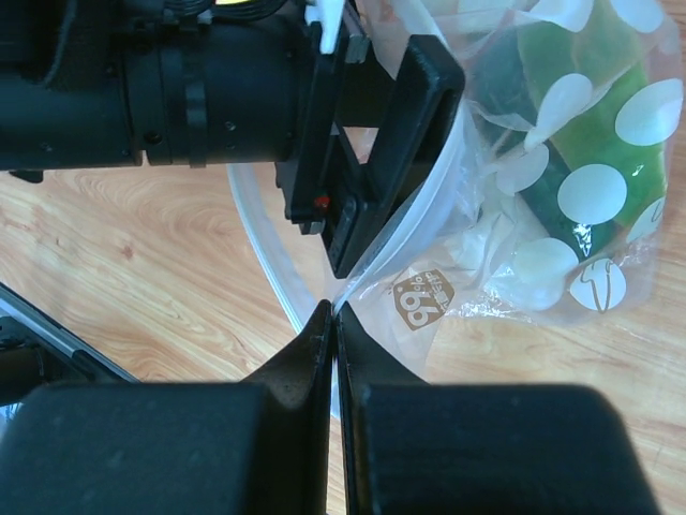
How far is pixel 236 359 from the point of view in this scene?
36.3 cm

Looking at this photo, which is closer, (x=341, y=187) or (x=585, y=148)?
(x=341, y=187)

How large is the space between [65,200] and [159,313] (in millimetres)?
212

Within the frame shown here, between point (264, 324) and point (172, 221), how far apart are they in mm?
148

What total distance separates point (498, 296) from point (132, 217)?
37.0cm

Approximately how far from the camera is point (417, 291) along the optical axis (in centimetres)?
27.4

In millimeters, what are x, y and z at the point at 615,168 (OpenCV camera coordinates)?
(146, -46, 216)

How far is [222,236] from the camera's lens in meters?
0.378

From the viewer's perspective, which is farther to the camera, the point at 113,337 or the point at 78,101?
the point at 113,337

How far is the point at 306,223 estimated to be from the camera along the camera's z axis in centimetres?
17.9

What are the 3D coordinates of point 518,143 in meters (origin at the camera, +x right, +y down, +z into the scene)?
(0.097, -0.061, 0.223)

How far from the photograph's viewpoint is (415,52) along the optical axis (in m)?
0.114

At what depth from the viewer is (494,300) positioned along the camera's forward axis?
0.853 feet

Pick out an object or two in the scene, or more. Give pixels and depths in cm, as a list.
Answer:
- zip-top bag (515, 268): 24.3 cm
- fake food (600, 140): 21.5 cm

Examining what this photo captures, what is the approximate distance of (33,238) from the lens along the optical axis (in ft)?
1.712

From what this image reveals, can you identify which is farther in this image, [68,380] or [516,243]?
[68,380]

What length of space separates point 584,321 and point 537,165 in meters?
0.098

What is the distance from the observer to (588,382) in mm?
243
